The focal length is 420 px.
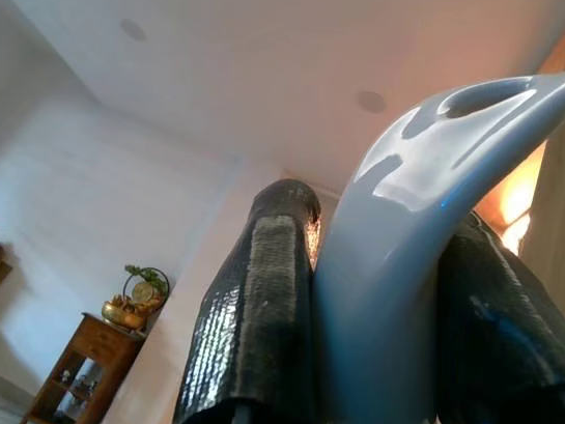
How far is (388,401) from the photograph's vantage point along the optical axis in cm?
6.1

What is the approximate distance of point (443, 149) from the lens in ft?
0.21

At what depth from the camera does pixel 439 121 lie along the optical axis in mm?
68

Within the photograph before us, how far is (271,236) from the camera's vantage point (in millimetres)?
65

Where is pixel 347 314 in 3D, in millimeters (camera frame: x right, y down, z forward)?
(9, 15, 60)

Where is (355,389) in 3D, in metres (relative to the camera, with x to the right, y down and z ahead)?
(0.010, 0.025, 0.061)

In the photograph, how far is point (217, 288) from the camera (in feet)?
0.20

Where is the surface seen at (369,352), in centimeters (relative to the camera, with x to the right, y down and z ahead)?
(1.2, 2.0, 5.9)

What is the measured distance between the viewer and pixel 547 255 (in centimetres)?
85.3

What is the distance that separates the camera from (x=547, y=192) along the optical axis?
882 millimetres

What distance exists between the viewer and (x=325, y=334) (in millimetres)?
63

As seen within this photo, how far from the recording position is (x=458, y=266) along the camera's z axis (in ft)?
0.20
